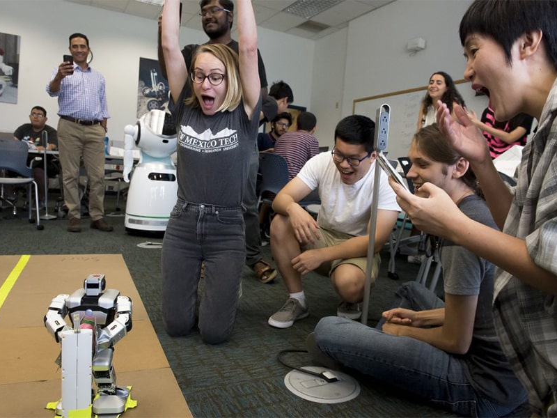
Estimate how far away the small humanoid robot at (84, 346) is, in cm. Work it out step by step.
Opposite edges: (89, 275), (94, 417)
Real span ≈ 31.6 cm
Apparent span = √((94 - 89)² + (417 - 275)²) = 142 px
Focal length ≈ 400 px
Distance from the camera = focal length · real span / apparent span = 400 · 31.6 / 142 = 89.0 cm
